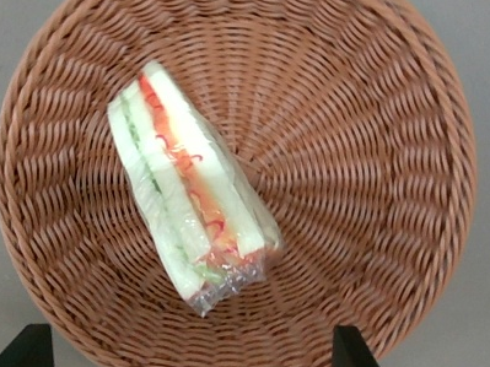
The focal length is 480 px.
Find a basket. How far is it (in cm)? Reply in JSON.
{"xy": [377, 125], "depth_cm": 32.3}
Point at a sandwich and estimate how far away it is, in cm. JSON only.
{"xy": [186, 181], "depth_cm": 24.5}
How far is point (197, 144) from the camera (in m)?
0.255
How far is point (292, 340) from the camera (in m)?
0.330
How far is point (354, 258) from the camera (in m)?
0.336
